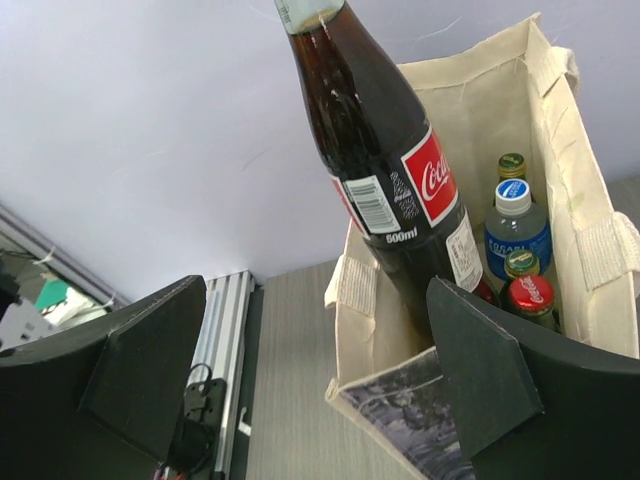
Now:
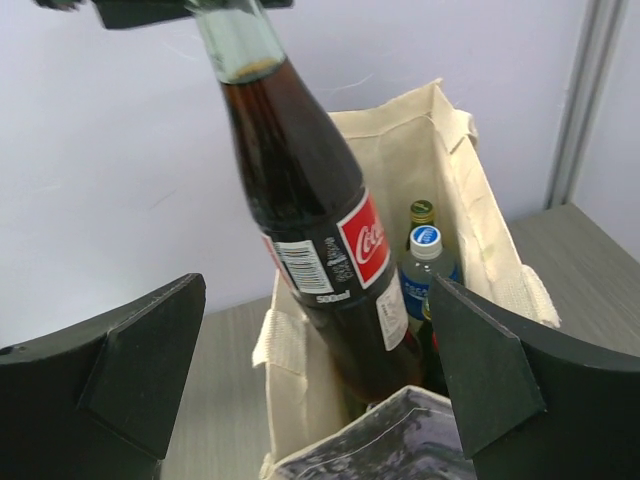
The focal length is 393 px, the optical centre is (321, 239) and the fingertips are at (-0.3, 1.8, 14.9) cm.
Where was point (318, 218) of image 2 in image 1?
[381, 154]
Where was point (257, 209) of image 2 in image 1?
[325, 151]
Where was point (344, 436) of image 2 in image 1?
[404, 369]
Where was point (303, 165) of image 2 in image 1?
[363, 103]
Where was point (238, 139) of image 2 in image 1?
[306, 87]
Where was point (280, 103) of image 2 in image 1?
[338, 47]
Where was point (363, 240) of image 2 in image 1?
[428, 176]
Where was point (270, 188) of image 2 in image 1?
[335, 129]
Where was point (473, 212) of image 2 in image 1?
[564, 159]
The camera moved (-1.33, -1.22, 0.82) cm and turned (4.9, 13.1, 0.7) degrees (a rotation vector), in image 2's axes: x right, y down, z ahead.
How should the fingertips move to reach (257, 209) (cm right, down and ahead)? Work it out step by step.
Match in image 1: (325, 151)
Lens distortion: small
With the camera's turn undone = (325, 151) rotated by (-4.9, -13.1, -0.7) degrees = (233, 185)
Shift in x = 233 - 257 = -24 px
Pixels from centre = 233 - 321 = -88 px
Depth = (focal length * move right - pixels from centre * move ahead) / shift = (393 * (-1.33) - (-88) * 0.82) / (-24) = (-522.69 - (-72.16)) / (-24) = -450.53 / (-24) = 18.8 cm
Right of the camera = (x - centre x) * depth / focal length = (257 - 321) * 18.8 / 393 = -3.1 cm
Down from the camera = (y - centre y) * depth / focal length = (209 - 239) * 18.8 / 393 = -1.4 cm
From the fingertips = (right, down, depth) - fingertips = (-3.1, -1.4, 18.8) - (-0.3, 1.8, 14.9) = (-2.8, -3.2, 3.9) cm
Between the fingers? no
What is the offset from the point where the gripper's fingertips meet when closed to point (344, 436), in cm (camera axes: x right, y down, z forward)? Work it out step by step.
Match in image 1: (404, 369)
Lens distortion: small
With the camera's turn undone = (404, 369) rotated by (-4.9, -13.1, -0.7) degrees = (316, 404)
Shift in y = 404 - 436 = -32 px
Pixels from centre = 404 - 239 = 165 px
Depth = (focal length * move down - pixels from centre * move ahead) / shift = (393 * (-1.22) - 165 * 0.82) / (-32) = (-479.46 - 135.3) / (-32) = -614.76 / (-32) = 19.2 cm
Right of the camera = (x - centre x) * depth / focal length = (344 - 321) * 19.2 / 393 = 1.1 cm
Down from the camera = (y - centre y) * depth / focal length = (436 - 239) * 19.2 / 393 = 9.6 cm
From the fingertips = (right, down, depth) - fingertips = (1.1, 9.6, 19.2) - (-0.3, 1.8, 14.9) = (1.4, 7.8, 4.3) cm
Between the fingers? no
